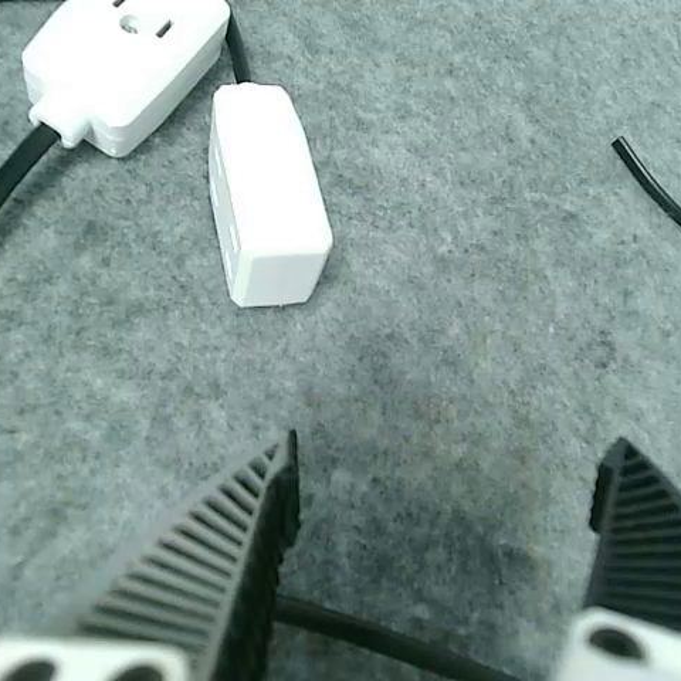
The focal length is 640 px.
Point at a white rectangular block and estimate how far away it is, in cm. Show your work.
Location: (266, 199)
Endpoints: (245, 82), (288, 304)
Apparent size = √((288 - 245)² + (304 - 82)²) = 226 px
Physical size ≈ 5.5 cm
Distance = focal length × physical size / apparent size = 640 × 5.5 / 226 = 15.6 cm
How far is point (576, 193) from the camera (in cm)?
23.5
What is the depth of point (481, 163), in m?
0.22
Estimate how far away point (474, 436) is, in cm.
18.3
